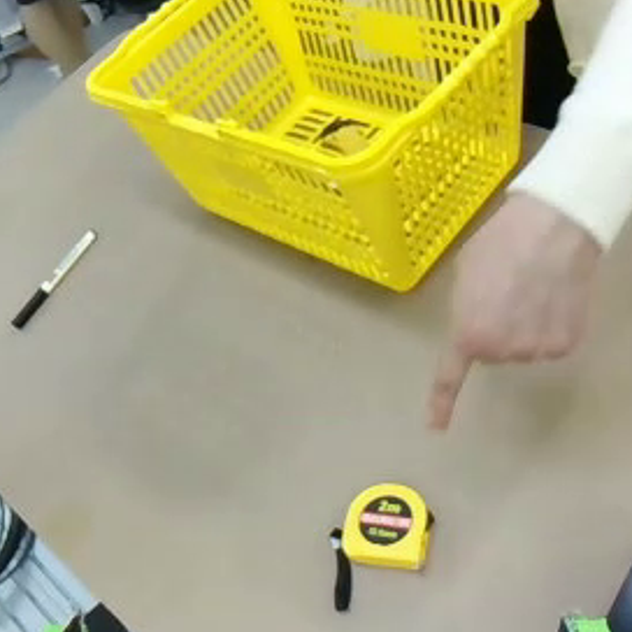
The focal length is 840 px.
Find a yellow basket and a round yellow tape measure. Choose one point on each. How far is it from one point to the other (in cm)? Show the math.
Yellow basket: at (326, 94), depth ≈ 89.2 cm
Round yellow tape measure: at (389, 519), depth ≈ 58.4 cm
Gap across the image ≈ 41.2 cm
Depth gap = 89.2 - 58.4 = 30.8 cm
Straight-line distance = √(gap across the image² + depth gap²) = √(41.2² + 30.8²) = 51.4 cm
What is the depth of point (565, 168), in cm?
48.3
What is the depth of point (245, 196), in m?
0.74
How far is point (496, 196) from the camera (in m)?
0.75
